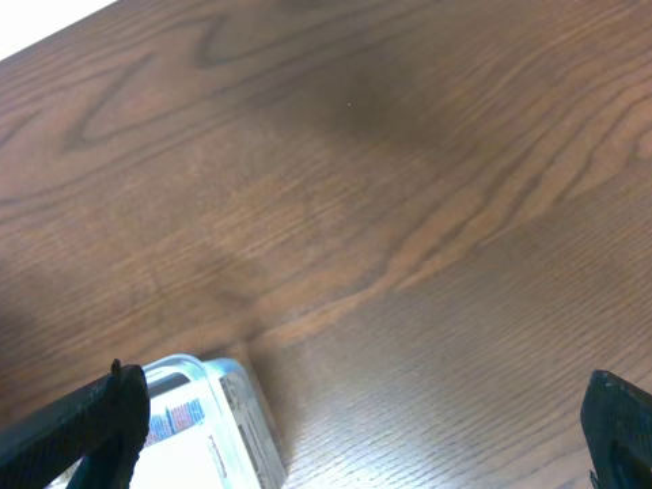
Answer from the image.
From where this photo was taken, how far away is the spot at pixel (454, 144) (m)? 0.351 metres
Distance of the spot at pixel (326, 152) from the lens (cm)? 36.5 centimetres
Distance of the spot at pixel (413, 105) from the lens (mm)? 361 millimetres
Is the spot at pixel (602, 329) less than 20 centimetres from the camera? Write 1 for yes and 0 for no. 0
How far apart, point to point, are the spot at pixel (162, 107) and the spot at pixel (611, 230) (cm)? 38.4 centimetres
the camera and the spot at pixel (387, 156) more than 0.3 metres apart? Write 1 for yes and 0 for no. 1
